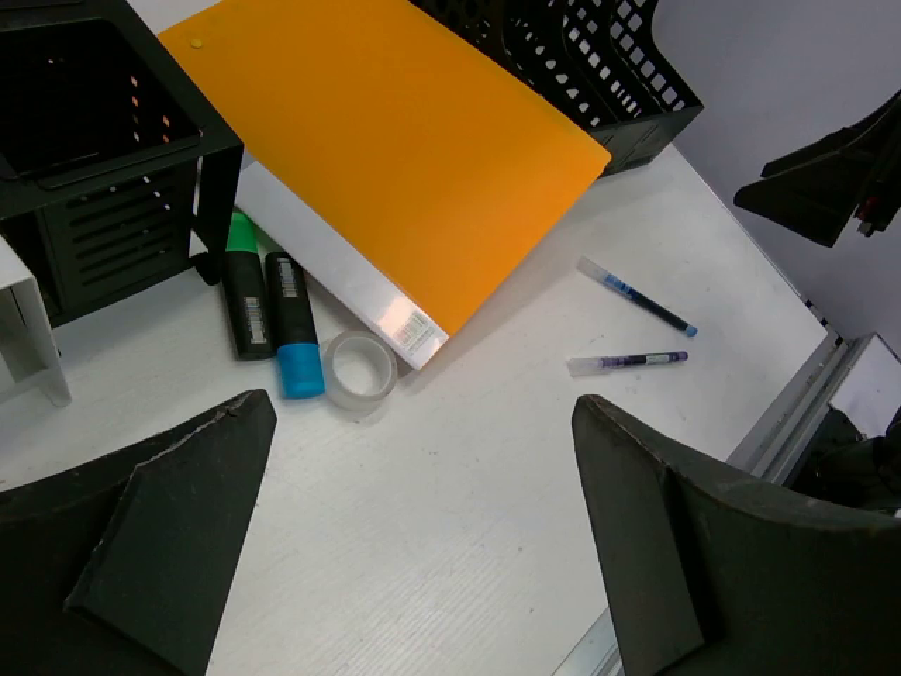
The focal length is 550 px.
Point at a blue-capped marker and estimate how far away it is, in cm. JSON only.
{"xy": [589, 268], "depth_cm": 52.8}
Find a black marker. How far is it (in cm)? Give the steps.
Location: (242, 275)
Edge pixels: (224, 290), (264, 283)
Span in pixels = √((264 − 224)² + (290 − 283)²) = 41 px
Real span ≈ 2.5 cm
Depth = focal length × real span ÷ span in pixels = 550 × 2.5 ÷ 41 = 33.5 cm
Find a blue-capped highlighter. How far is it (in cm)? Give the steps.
Location: (289, 302)
Edge pixels: (271, 329), (313, 321)
Span in pixels = √((313 − 271)² + (329 − 321)²) = 43 px
Real span ≈ 2.7 cm
Depth = focal length × real span ÷ span in pixels = 550 × 2.7 ÷ 43 = 34.5 cm
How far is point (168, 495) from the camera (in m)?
0.097
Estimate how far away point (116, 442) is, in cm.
29.9
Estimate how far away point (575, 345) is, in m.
0.478
